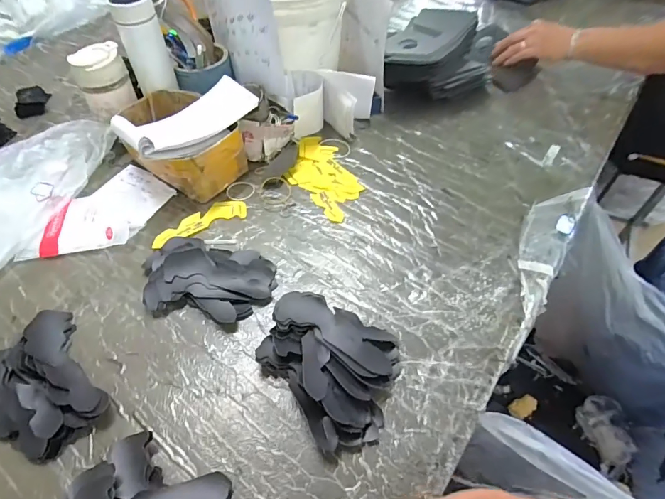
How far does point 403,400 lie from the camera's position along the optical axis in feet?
1.491

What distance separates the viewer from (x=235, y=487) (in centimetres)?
40.0

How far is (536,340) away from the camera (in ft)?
3.761

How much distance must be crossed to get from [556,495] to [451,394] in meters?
0.355

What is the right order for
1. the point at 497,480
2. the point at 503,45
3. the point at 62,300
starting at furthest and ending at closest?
the point at 503,45, the point at 497,480, the point at 62,300

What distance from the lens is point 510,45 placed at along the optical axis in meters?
0.836

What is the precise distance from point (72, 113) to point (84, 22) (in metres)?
0.326

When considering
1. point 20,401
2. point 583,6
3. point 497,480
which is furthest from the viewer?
point 583,6

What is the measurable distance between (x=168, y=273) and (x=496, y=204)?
1.581ft

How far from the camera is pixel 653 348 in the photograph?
76.0cm

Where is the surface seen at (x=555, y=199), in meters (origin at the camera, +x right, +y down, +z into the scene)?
(0.328, -0.074, 0.636)

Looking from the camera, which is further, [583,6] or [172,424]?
[583,6]

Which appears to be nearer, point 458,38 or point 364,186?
point 364,186

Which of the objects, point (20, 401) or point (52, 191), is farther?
point (52, 191)

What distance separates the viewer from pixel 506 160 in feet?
2.286

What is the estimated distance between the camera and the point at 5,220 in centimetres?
58.9

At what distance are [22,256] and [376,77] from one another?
0.625 meters

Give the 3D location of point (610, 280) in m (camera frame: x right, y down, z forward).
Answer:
(0.461, 0.052, 0.723)

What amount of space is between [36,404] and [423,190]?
0.579 metres

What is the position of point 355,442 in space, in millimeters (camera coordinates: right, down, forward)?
(22, 195, 421)

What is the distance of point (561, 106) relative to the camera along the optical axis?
2.593 feet

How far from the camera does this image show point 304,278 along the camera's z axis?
560 millimetres

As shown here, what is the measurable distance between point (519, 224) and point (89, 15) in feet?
3.502
